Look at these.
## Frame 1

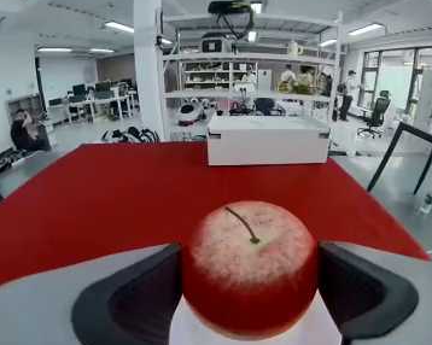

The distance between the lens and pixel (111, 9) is 2.89 metres.
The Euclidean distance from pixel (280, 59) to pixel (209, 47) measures 0.83 metres.
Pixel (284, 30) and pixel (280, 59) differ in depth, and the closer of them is pixel (280, 59).
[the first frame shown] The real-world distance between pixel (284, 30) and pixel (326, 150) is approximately 2.63 metres.
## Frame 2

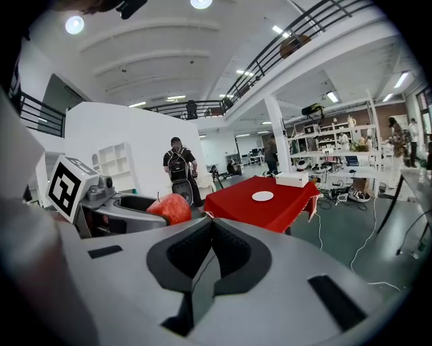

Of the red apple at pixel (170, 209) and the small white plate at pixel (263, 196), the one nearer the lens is the red apple.
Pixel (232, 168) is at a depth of 5.09 metres.
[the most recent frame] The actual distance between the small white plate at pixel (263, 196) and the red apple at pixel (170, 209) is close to 0.70 metres.
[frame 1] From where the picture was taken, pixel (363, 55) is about 3.89 metres away.
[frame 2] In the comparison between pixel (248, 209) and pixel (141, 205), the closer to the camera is pixel (141, 205).
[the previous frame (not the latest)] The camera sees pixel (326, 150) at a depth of 0.32 metres.
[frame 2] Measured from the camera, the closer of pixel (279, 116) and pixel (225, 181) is pixel (279, 116).
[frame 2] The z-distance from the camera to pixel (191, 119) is 4.10 metres.
